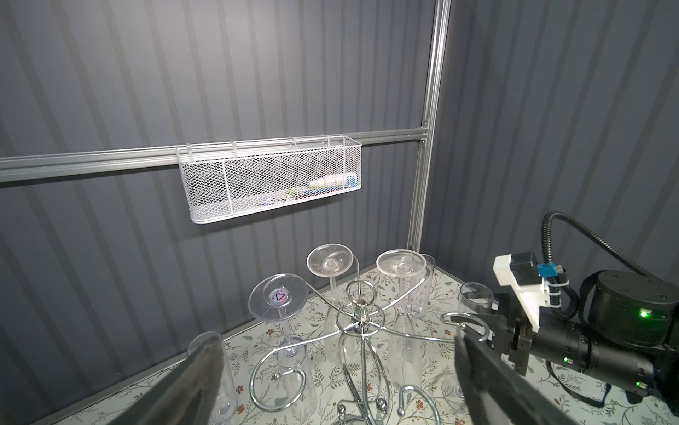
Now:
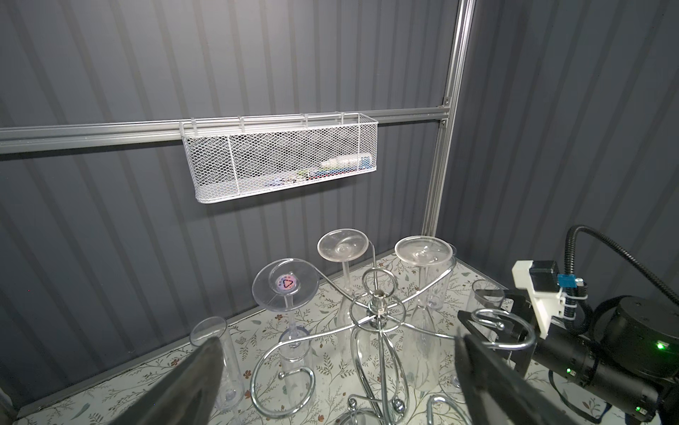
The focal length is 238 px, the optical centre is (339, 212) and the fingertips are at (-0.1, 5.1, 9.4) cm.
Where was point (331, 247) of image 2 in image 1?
[319, 262]
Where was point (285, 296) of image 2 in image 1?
[278, 308]
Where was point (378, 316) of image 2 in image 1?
[361, 322]
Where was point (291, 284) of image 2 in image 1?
[283, 297]
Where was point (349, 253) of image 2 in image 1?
[336, 267]
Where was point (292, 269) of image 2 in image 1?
[284, 283]
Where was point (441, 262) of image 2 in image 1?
[418, 273]
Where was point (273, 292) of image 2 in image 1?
[267, 305]
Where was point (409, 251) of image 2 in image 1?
[389, 264]
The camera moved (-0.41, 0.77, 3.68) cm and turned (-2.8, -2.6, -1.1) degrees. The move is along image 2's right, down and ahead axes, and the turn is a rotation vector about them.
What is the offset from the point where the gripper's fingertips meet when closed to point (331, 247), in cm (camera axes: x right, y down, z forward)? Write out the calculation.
In image 1: (319, 262)
Lens distortion: small
Corrected for the turn = (319, 262) rotated by (2.8, 2.6, 1.1) degrees = (329, 250)
Parallax in y = 250 - 247 = 3 px, too small to triangulate
Depth by eye ≈ 32.5 cm
Right of the camera ≈ -1.1 cm
Down from the camera ≈ 4.4 cm
From the fingertips = (right, down, depth) - fingertips = (-1.1, 4.4, 32.5) - (-0.1, 5.1, 9.4) = (-1.0, -0.7, 23.1) cm
Between the fingers? no
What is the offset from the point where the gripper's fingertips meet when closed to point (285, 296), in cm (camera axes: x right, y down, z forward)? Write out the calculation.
In image 1: (278, 308)
Lens distortion: small
Corrected for the turn = (278, 308) rotated by (2.8, 2.6, 1.1) degrees = (289, 293)
Parallax in x = 289 - 285 = 4 px, too small to triangulate
Depth by eye ≈ 24.8 cm
Right of the camera ≈ -5.7 cm
Down from the camera ≈ 8.2 cm
From the fingertips = (right, down, depth) - fingertips = (-5.7, 8.2, 24.8) - (-0.1, 5.1, 9.4) = (-5.6, 3.1, 15.4) cm
Between the fingers? no
